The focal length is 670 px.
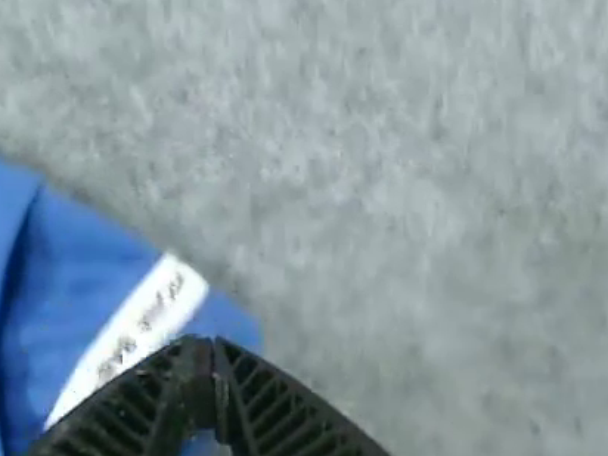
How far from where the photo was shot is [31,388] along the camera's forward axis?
5.55 inches

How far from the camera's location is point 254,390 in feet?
0.386

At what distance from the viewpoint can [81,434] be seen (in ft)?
0.324

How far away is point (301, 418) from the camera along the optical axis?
0.107m

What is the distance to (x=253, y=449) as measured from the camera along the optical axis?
10.0 centimetres

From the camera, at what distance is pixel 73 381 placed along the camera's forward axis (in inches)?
5.52

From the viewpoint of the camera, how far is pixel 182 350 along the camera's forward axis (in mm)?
127

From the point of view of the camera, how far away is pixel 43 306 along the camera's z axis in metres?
0.143
